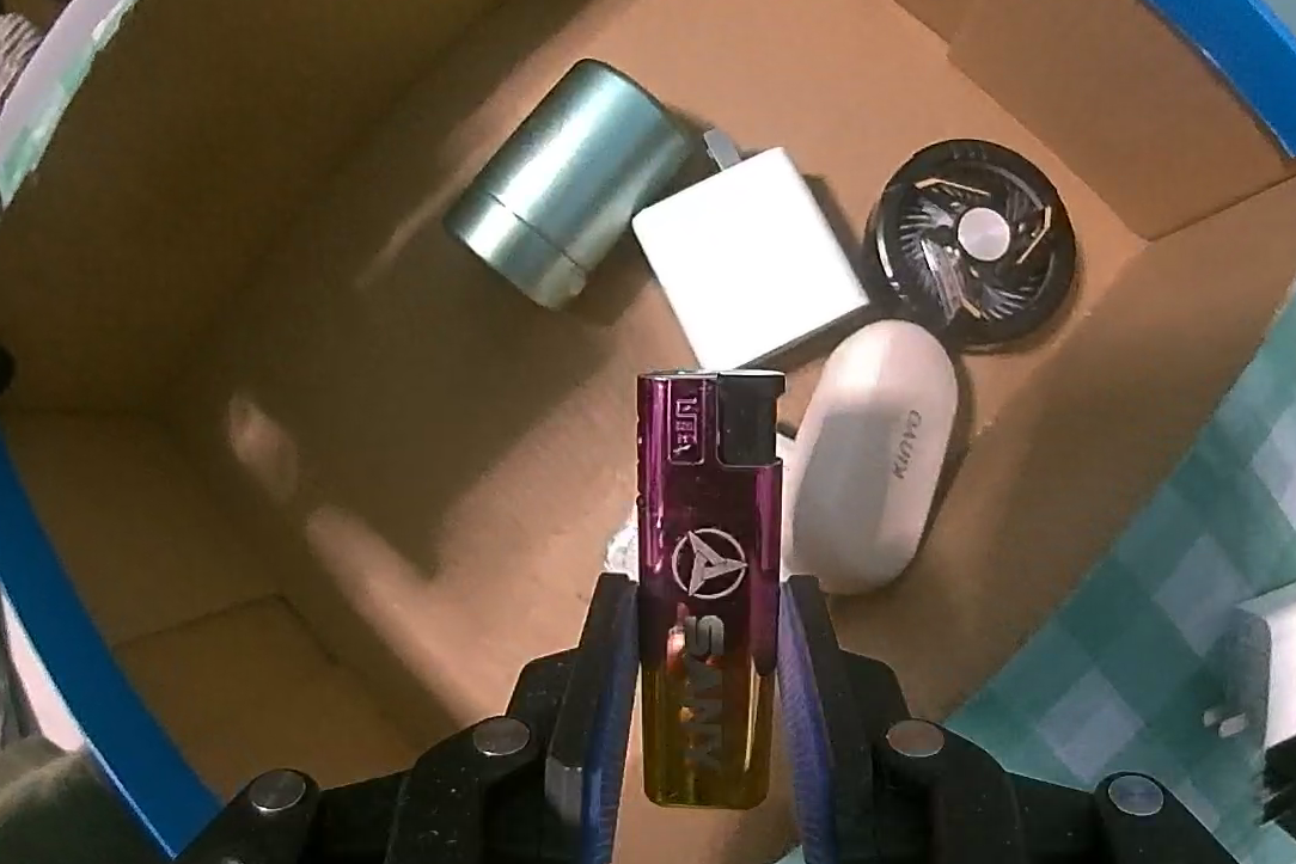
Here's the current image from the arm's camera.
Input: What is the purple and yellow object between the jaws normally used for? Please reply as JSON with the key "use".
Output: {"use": "lighting a flame"}
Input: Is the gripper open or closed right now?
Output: The gripper is closed around an object, with its jaws held apart by it.
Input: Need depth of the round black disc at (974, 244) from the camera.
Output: It's about 7.2 inches away.
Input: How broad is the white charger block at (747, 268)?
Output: About 1.9 inches, judging by the image.
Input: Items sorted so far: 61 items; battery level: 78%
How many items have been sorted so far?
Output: So far, 61 items have been sorted.
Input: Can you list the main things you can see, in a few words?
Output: Lighter, teal canister, white chargers, round black object, white oval case, cardboard box
